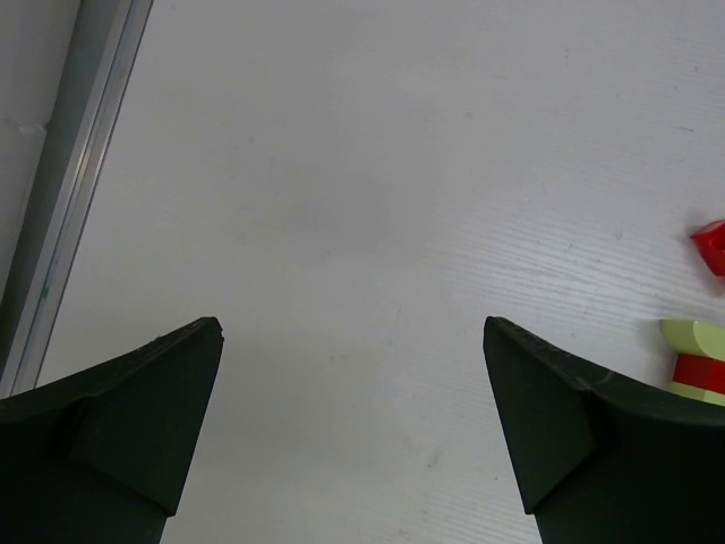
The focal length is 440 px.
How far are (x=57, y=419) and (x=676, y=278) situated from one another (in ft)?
1.125

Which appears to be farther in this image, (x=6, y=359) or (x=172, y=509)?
(x=6, y=359)

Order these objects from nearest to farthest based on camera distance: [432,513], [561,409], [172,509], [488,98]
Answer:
1. [561,409]
2. [172,509]
3. [432,513]
4. [488,98]

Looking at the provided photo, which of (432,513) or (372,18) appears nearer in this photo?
(432,513)

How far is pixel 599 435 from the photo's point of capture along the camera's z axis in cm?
7.6

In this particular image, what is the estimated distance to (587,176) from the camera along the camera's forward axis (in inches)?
11.93

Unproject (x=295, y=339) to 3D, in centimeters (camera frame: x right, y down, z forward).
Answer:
(-4.8, 4.2, 30.4)

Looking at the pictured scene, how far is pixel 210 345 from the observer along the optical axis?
143mm

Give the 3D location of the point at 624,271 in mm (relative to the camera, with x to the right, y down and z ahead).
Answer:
(175, -5, 297)

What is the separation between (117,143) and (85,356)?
15.5 cm

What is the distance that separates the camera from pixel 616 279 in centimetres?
29.7

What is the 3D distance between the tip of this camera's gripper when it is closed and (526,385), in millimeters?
61

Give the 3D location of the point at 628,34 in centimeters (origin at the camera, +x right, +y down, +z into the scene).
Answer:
(18.5, -17.2, 31.0)

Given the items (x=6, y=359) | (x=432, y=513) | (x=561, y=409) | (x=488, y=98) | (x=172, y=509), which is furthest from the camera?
(x=6, y=359)

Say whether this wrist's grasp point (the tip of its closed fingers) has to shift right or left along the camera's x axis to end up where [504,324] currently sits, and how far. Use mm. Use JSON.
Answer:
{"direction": "right", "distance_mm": 47}

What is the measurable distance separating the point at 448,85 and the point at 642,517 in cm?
30.0

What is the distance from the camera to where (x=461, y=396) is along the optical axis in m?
0.295

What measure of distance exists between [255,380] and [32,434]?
24.0cm

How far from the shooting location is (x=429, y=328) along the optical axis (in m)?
0.300

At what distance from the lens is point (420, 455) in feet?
0.963

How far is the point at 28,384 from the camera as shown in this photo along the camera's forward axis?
33.1 cm

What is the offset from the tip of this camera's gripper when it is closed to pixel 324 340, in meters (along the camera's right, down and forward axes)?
(-0.022, 0.026, 0.153)

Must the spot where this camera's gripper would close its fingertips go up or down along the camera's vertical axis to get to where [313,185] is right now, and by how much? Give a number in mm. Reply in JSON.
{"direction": "up", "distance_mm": 82}

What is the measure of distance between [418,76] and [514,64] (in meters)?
0.069

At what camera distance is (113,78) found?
34.0 cm

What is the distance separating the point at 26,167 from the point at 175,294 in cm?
19.5

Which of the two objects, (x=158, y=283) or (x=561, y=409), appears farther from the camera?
(x=158, y=283)
